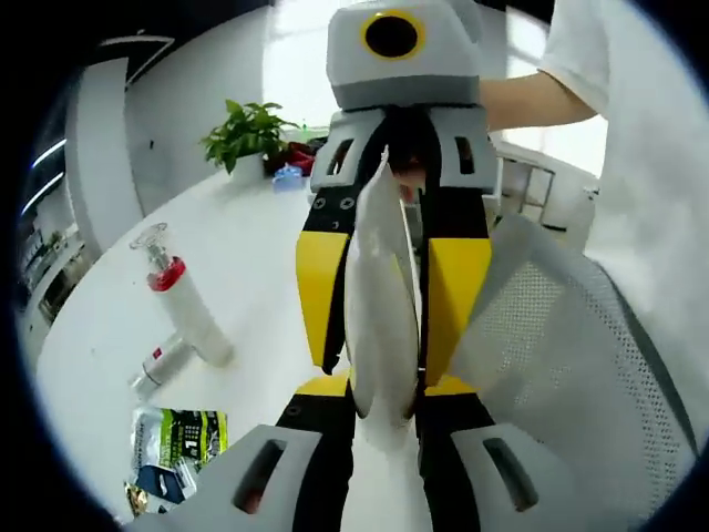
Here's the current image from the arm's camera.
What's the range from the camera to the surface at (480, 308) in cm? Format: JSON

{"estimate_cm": 22.1}

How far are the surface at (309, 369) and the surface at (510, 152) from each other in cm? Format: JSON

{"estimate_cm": 241.7}

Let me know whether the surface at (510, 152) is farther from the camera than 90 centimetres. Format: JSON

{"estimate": true}

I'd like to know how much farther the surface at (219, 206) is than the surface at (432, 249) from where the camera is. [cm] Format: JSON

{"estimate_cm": 54.8}

